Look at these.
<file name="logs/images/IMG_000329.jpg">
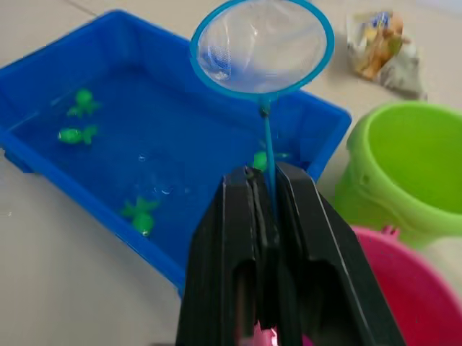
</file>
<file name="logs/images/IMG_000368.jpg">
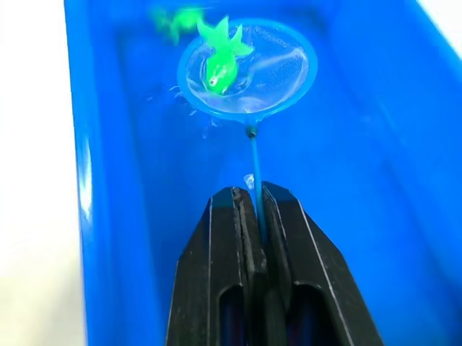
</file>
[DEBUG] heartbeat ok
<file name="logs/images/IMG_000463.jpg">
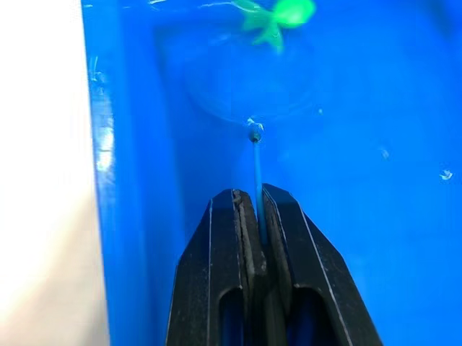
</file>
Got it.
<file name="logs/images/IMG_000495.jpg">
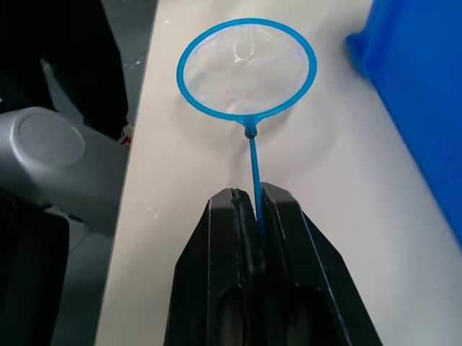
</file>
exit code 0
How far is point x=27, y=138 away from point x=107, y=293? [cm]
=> 20.6 centimeters
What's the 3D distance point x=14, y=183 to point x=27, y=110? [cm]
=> 7.2 centimeters
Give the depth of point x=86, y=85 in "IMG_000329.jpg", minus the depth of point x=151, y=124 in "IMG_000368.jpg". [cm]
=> 15.7 centimeters
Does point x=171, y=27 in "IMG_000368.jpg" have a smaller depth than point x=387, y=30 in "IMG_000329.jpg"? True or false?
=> true
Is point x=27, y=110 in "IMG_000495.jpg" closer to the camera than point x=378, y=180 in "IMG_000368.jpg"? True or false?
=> false
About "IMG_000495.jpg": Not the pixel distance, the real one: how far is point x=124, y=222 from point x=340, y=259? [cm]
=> 12.0 centimeters
